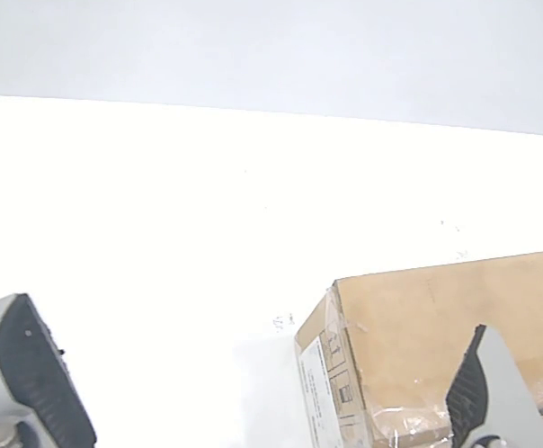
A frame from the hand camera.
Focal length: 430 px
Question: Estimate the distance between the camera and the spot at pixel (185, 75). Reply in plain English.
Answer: 56.1 inches from the camera.

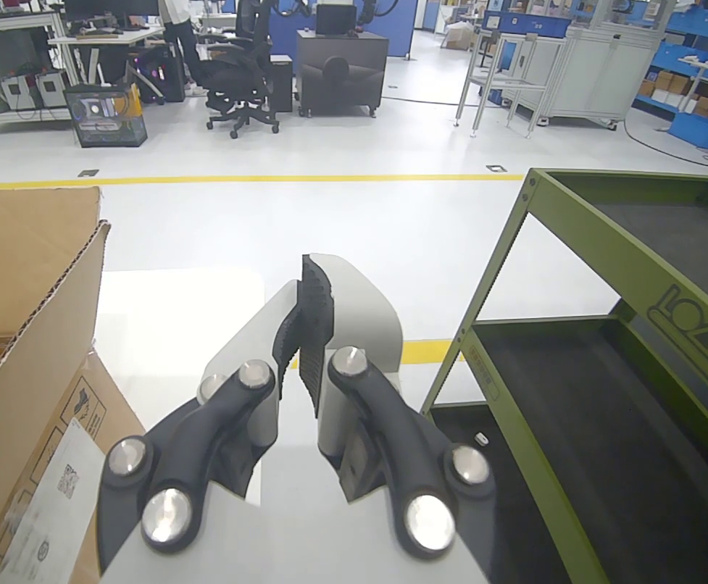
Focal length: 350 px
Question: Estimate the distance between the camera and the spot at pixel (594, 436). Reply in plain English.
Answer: 24.4 inches from the camera.

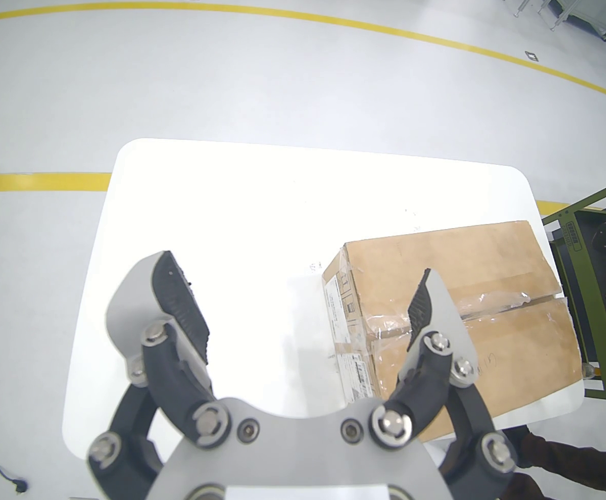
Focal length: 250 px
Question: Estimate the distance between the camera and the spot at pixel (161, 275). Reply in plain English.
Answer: 3.8 inches from the camera.

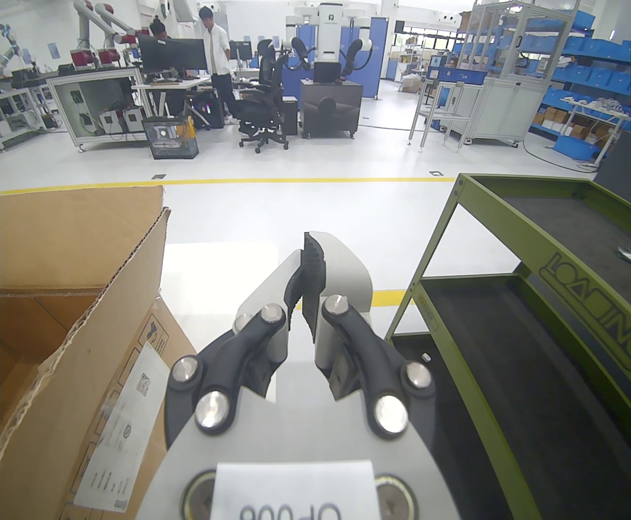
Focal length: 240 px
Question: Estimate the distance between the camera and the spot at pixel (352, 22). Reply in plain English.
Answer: 93.8 inches from the camera.

